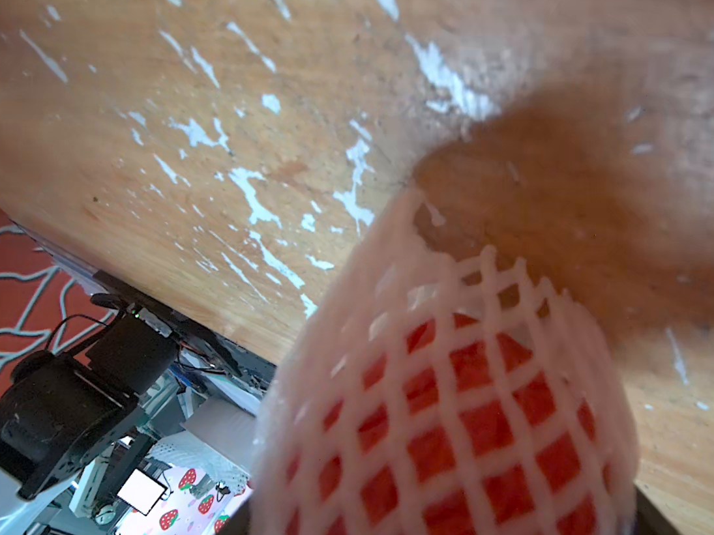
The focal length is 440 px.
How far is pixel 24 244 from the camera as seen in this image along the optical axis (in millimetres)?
679

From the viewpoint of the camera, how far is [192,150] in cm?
17.0

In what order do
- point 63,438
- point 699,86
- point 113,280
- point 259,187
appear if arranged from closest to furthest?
point 699,86 < point 259,187 < point 63,438 < point 113,280

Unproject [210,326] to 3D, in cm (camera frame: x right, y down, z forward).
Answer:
(-11.5, 4.5, 40.3)

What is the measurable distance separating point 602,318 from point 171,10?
0.127 metres

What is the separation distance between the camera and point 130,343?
462mm

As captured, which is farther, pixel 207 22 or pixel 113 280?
pixel 113 280

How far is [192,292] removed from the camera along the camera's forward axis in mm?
339

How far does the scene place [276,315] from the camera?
0.852 ft

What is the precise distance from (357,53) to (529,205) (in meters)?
0.045

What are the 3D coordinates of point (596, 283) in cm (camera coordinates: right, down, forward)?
(5.4, 0.3, 8.9)

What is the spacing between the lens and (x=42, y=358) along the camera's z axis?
43.3 centimetres

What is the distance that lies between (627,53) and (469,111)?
0.099 ft

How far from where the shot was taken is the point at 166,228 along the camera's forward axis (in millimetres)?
263

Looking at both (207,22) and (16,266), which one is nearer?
(207,22)

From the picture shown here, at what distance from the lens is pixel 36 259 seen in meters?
0.692

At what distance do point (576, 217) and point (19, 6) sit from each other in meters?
0.191

